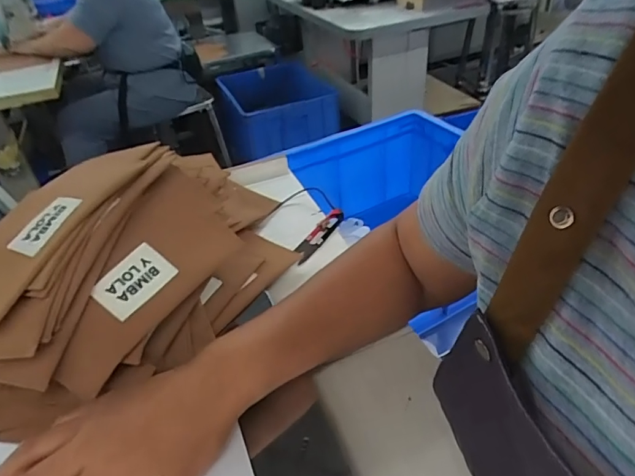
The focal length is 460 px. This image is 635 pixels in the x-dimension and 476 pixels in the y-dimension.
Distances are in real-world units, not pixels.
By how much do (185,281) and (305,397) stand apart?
0.141 meters

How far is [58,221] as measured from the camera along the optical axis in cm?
36.8

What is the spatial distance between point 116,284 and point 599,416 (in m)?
0.330

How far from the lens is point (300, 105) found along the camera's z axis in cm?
197.4

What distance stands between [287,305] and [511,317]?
7.53 inches

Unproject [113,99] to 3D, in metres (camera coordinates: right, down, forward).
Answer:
(-0.704, -0.480, 1.577)

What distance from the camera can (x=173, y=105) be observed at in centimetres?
191.5

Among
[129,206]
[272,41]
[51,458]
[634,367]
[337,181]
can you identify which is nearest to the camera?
[634,367]

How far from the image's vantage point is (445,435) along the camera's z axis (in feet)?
1.128

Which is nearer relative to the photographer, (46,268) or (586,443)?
(586,443)

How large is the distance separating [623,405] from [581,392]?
0.016 metres

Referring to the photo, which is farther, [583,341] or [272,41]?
[272,41]

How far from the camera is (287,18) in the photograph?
2595 millimetres

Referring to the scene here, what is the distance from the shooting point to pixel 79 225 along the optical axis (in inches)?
14.38

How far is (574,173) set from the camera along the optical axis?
0.694 feet

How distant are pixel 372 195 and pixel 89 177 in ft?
2.165

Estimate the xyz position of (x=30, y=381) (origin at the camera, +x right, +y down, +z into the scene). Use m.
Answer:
(-0.203, 0.101, 0.322)

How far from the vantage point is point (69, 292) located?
34.3cm

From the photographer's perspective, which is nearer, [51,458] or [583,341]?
[583,341]

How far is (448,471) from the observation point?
32.5cm

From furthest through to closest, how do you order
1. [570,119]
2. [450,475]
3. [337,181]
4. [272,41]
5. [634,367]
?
[272,41] > [337,181] > [450,475] > [570,119] > [634,367]

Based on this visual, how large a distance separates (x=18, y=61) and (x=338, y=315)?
1.827 metres

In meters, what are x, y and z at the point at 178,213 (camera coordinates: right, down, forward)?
(-0.125, -0.022, 0.408)
